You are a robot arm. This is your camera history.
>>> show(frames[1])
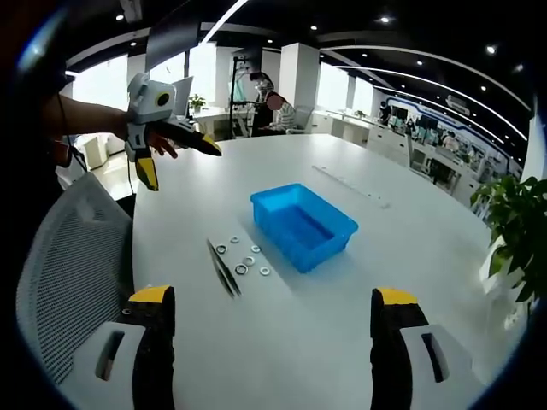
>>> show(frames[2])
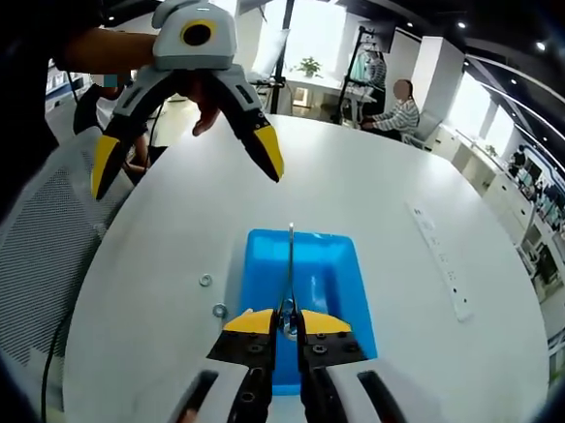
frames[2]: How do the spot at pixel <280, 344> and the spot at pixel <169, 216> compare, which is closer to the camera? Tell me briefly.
The spot at pixel <280, 344>, I think.

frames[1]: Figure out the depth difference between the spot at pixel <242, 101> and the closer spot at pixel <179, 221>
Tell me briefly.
The spot at pixel <242, 101> is farther by 1.395 m.

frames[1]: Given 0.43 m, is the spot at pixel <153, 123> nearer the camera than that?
Yes

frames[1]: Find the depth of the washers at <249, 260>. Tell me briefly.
0.272 m or so.

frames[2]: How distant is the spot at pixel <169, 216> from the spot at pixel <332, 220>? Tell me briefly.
~0.266 m

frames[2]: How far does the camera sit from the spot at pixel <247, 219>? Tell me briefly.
The spot at pixel <247, 219> sits about 0.308 m away.

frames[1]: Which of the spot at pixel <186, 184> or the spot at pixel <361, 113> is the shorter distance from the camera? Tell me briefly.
The spot at pixel <186, 184>.

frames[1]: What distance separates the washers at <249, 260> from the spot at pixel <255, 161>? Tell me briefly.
It's about 0.428 m.

